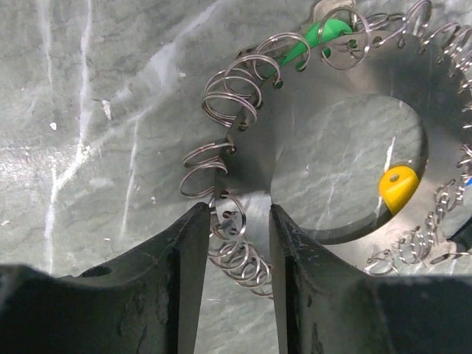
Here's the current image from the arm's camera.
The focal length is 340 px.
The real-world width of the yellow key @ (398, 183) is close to 2 centimeters.
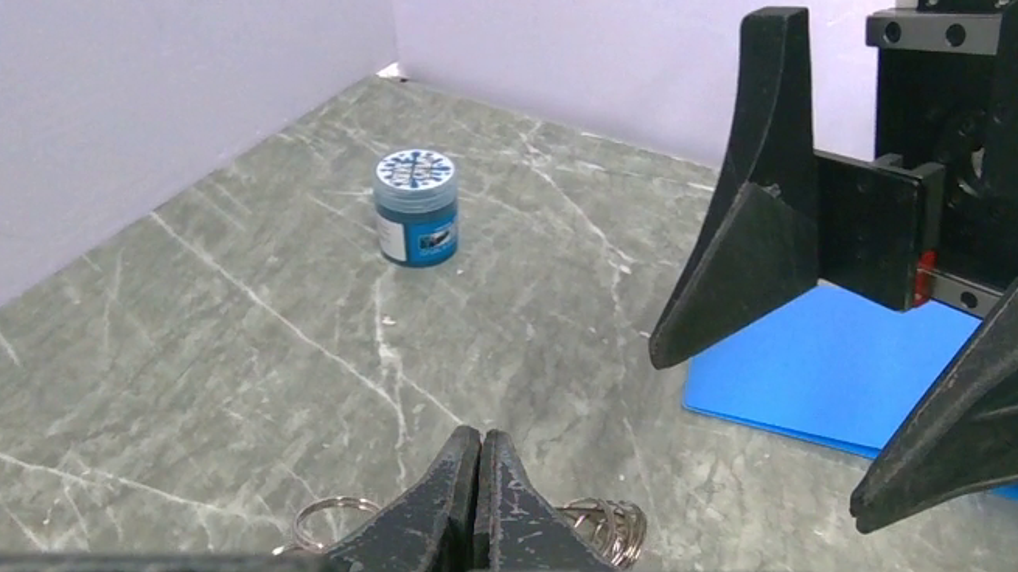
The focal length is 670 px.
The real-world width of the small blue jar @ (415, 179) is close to 6 centimeters.
